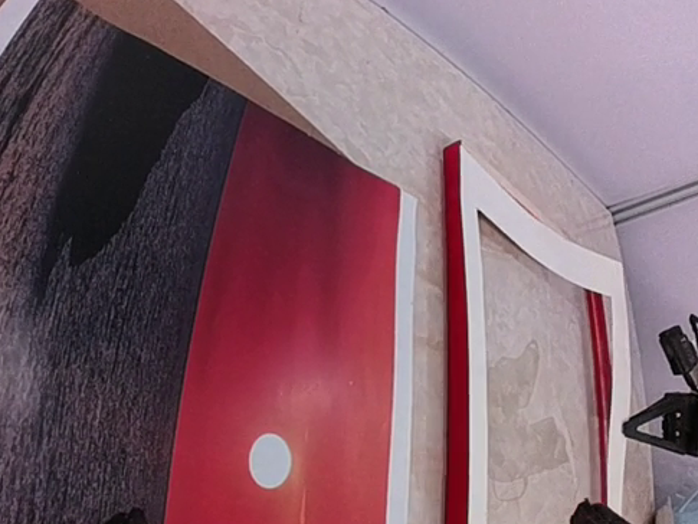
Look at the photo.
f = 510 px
[request] How far does pixel column 390, row 516 sit from pixel column 49, row 326? Measure in mm. Reply in plain English.
[reply] ~207 mm
[request] Give the depth of pixel column 131, row 331 relative to the camera. Measure in mm. Reply in plain English.
[reply] I'd estimate 202 mm.
[request] how far away is pixel column 131, row 331 from pixel column 310, row 400
Measure in mm. Reply in plain English.
[reply] Straight line: 99 mm.
[request] Depth estimate for pixel column 310, row 400, please. Measure in mm. Reply in plain English.
[reply] 255 mm from the camera.
[request] how far between pixel column 264, row 55 and pixel column 167, row 177
Measure in mm. Reply in plain English.
[reply] It's about 131 mm.
[request] which is nearer, pixel column 695, row 107 or pixel column 264, row 55
Reply in plain English.
[reply] Pixel column 264, row 55, it seems.
[request] Say the depth of pixel column 390, row 516. Measure in mm. Reply in plain English.
[reply] About 266 mm.
